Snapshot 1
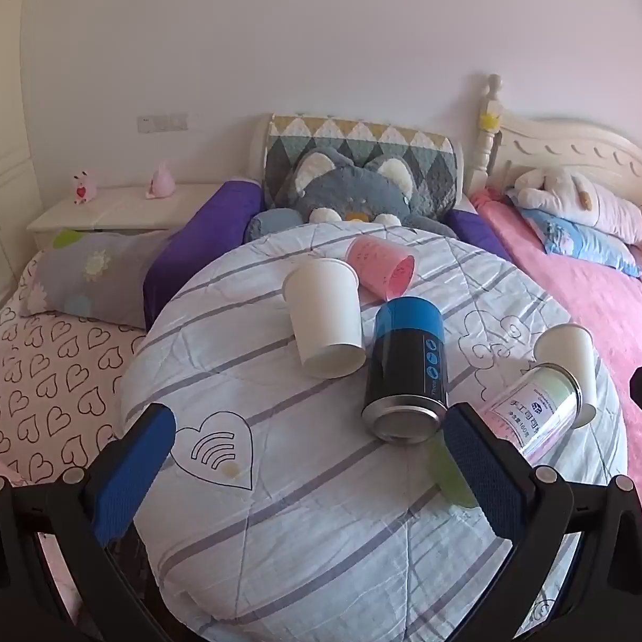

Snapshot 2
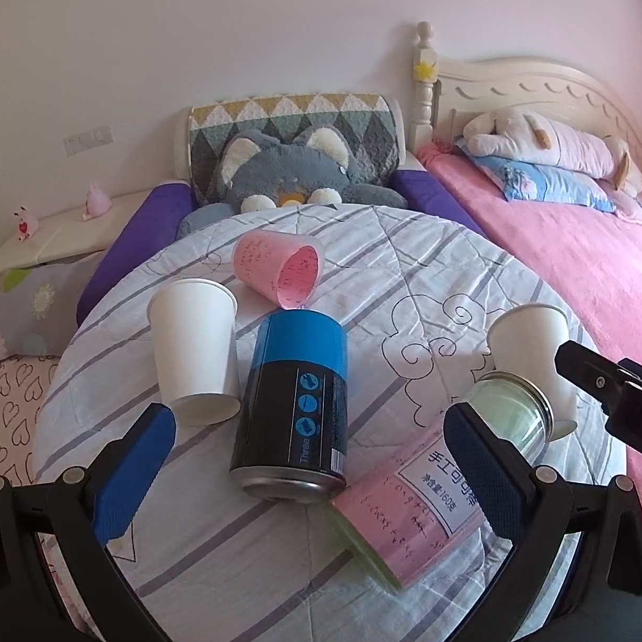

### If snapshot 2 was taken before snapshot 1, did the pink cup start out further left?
yes

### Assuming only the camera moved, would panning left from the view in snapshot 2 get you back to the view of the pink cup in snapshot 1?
yes

